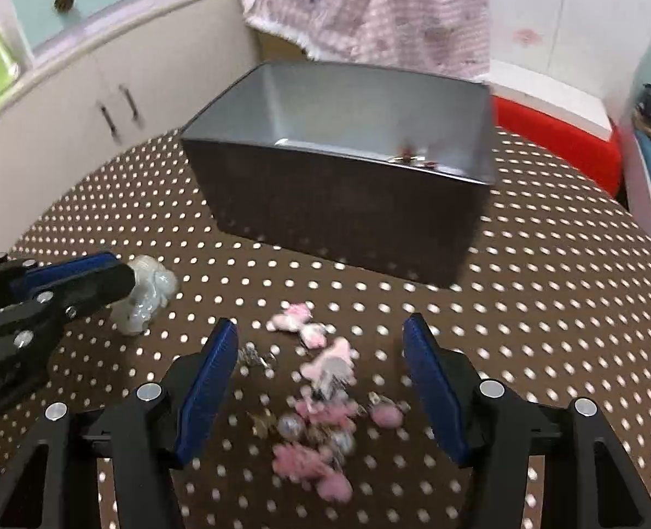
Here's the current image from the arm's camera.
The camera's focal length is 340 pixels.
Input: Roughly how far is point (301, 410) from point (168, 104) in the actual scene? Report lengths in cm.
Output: 87.1 cm
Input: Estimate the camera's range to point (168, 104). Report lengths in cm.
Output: 74.3 cm
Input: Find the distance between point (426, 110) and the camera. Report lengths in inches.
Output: 7.1 in
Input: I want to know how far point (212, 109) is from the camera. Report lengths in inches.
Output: 6.3 in
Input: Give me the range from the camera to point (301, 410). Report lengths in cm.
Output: 13.0 cm
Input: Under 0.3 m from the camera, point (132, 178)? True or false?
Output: true
